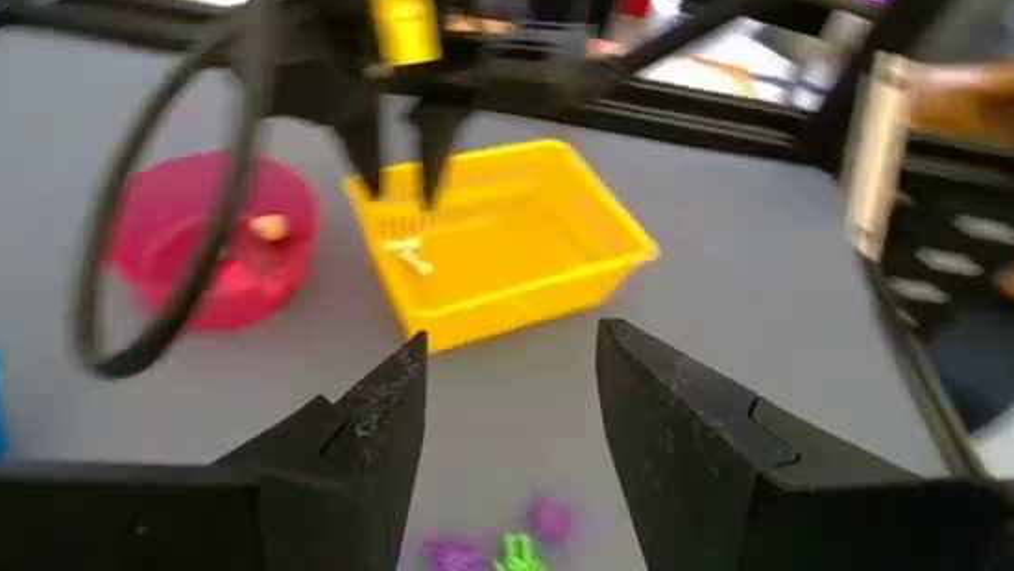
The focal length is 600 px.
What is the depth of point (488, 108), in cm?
24.0
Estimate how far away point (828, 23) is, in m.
0.706
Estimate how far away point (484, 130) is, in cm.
49.6
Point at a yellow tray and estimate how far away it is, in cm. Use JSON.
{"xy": [534, 246], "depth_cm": 40.8}
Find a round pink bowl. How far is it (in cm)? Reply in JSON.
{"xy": [169, 198], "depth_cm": 36.9}
